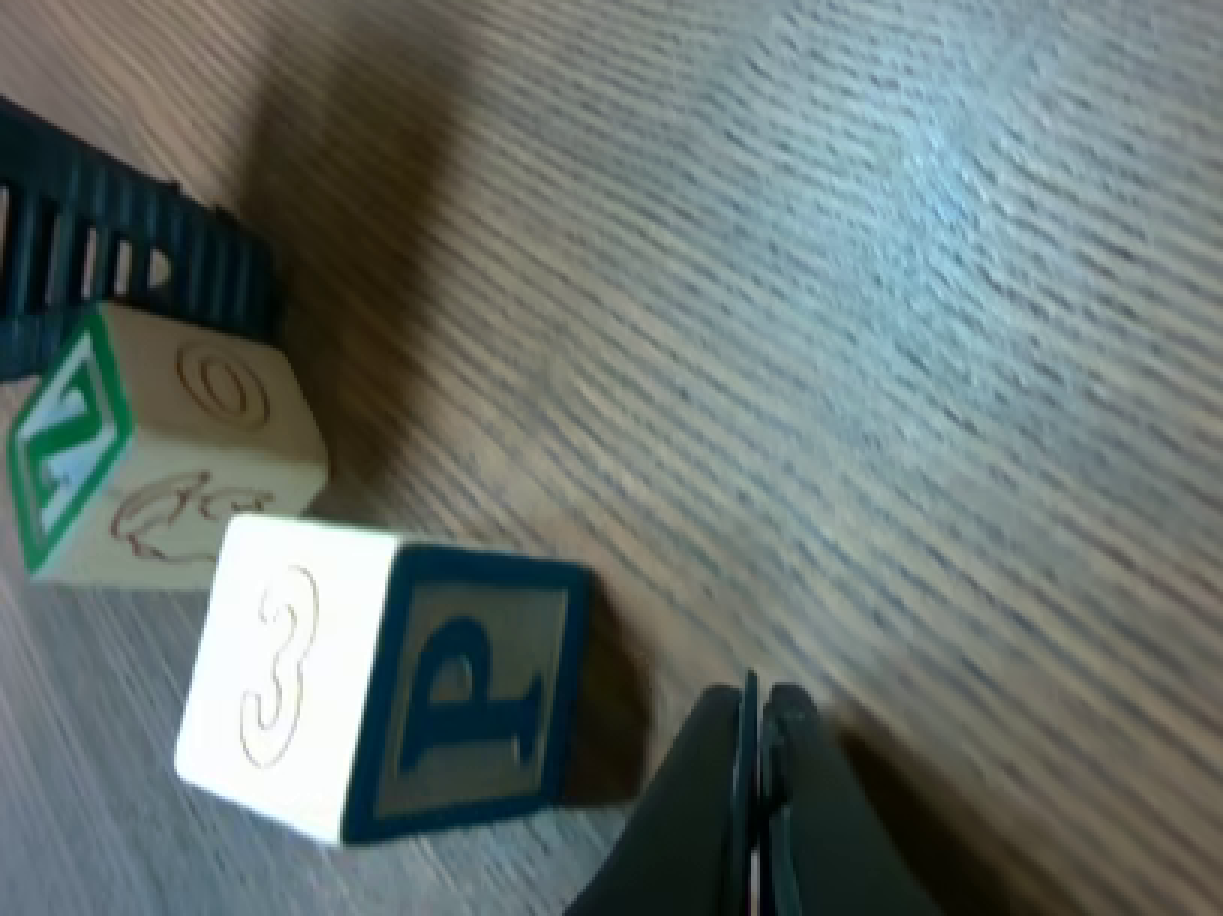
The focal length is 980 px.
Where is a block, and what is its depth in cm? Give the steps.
Position in the image: (163, 439)
Endpoints: (10, 445), (323, 445)
Apparent size = 323 − 10 = 313 px
Actual size ≈ 4.3 cm
Depth = focal length × actual size / apparent size = 980 × 4.3 / 313 = 13.5 cm
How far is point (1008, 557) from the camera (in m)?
0.09
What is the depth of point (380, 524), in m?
0.14
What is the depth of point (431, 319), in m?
0.14
